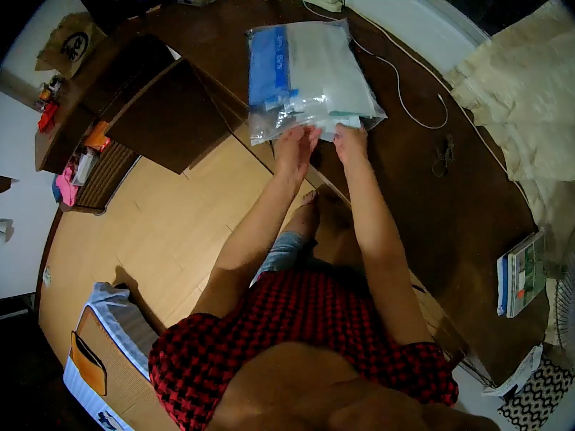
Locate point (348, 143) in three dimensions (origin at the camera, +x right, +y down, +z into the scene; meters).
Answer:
(0.116, -0.141, 0.405)

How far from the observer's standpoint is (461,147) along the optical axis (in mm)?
563

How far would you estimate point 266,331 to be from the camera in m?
0.247

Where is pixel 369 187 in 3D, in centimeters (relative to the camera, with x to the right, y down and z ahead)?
(14.6, -5.1, 37.6)

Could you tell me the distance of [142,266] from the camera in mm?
1222

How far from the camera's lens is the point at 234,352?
20.1 cm

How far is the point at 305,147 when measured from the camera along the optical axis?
417 millimetres

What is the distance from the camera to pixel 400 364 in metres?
0.182

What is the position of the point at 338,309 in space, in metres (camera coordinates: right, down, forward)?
(0.073, 0.137, 0.295)

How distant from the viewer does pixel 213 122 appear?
95.4 centimetres

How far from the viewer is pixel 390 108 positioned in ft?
1.538

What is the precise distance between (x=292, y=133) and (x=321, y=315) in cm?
32.5

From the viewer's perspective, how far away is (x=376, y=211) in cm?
36.6

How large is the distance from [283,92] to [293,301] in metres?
0.410

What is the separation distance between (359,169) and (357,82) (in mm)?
213

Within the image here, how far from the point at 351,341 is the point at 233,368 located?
145 mm
